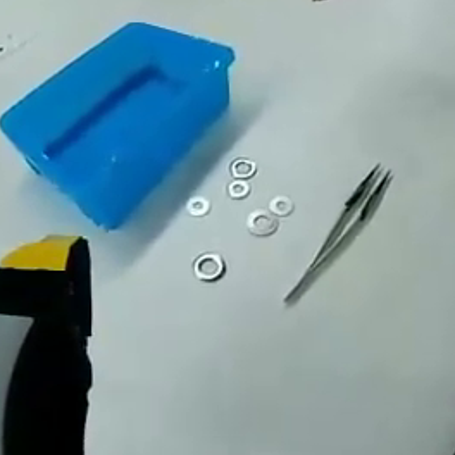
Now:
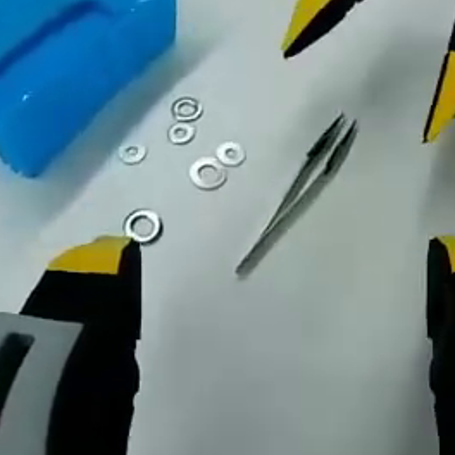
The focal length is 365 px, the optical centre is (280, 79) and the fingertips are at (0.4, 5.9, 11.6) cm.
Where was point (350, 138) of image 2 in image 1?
[384, 186]
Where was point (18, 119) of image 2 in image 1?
[99, 181]
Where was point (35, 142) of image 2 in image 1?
[115, 199]
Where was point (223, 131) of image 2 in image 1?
[274, 186]
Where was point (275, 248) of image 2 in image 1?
[319, 281]
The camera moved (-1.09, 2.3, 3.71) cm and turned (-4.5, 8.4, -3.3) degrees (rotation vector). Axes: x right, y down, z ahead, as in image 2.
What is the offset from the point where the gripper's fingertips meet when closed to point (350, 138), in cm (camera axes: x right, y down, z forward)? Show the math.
Match in image 1: (384, 186)
Lens distortion: too large to triangulate
Estimated depth: about 22.4 cm
Right of the camera = (x - centre x) * depth / focal length = (350 - 280) * 22.4 / 365 = 4.3 cm
Down from the camera = (y - centre y) * depth / focal length = (138 - 79) * 22.4 / 365 = 3.6 cm
Offset = (right, down, depth) - fingertips = (4.3, 3.6, 22.4) - (0.4, 5.9, 11.6) = (3.9, -2.3, 10.8) cm
Is that point where the fingertips would close? no
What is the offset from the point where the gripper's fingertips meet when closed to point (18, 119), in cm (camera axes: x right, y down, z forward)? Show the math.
Match in image 1: (99, 181)
Lens distortion: too large to triangulate
Estimated depth: about 13.7 cm
Right of the camera: about -12.2 cm
Down from the camera: about 1.9 cm
Offset = (right, down, depth) - fingertips = (-12.2, 1.9, 13.7) - (0.4, 5.9, 11.6) = (-12.6, -4.0, 2.1) cm
Is that point where the fingertips would close? no
